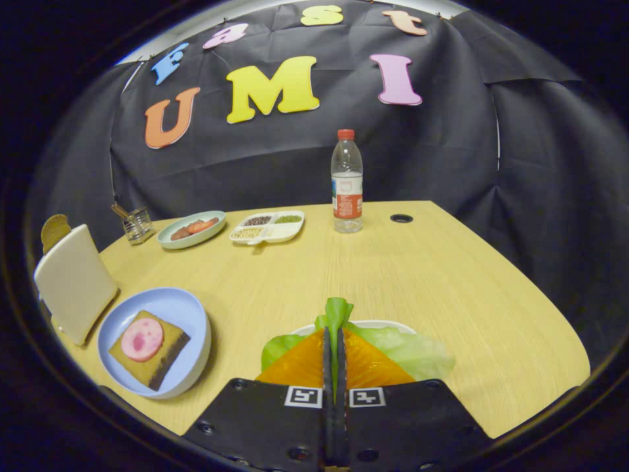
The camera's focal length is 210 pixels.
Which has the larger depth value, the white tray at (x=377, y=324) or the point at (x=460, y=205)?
the point at (x=460, y=205)
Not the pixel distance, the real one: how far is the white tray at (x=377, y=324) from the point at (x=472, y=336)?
119mm
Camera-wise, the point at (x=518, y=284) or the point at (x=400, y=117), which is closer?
the point at (x=518, y=284)
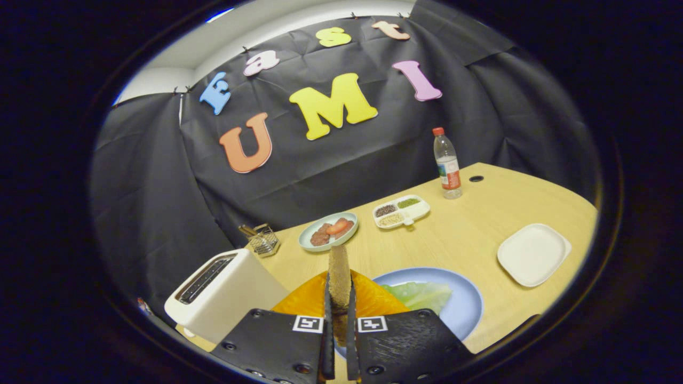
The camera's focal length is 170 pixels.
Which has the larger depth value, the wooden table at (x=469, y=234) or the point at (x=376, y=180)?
the point at (x=376, y=180)
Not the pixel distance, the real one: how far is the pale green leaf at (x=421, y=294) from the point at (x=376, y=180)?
658mm
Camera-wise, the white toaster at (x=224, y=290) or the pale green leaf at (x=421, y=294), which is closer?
the white toaster
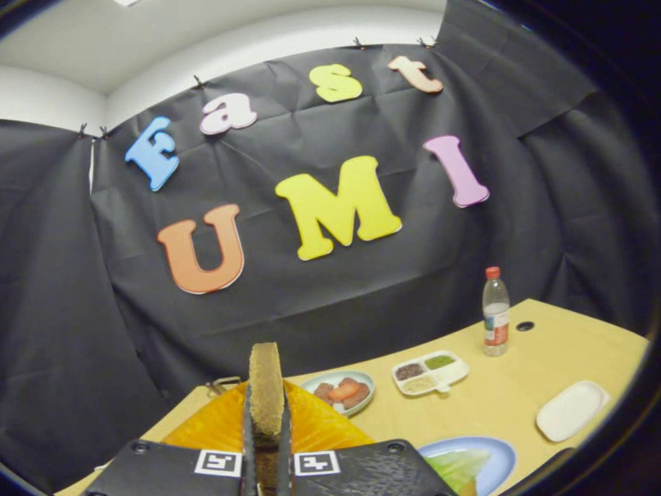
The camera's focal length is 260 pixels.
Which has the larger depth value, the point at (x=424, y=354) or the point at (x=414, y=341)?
the point at (x=414, y=341)
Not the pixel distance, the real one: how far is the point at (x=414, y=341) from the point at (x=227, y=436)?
877mm
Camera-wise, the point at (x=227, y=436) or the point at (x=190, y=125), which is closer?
the point at (x=227, y=436)
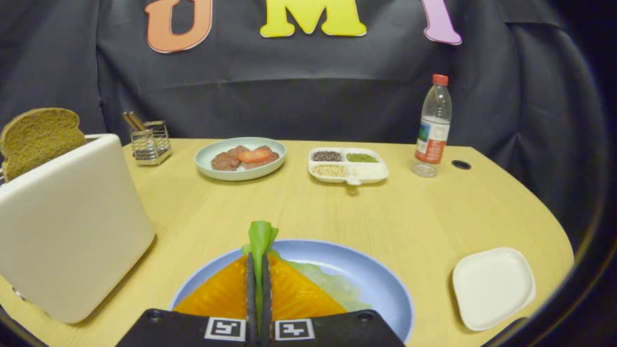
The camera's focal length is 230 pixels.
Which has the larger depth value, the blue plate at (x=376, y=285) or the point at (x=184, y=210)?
the point at (x=184, y=210)
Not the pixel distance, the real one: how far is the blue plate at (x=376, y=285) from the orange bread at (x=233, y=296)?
159mm
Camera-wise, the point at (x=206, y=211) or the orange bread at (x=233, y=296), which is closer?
the orange bread at (x=233, y=296)
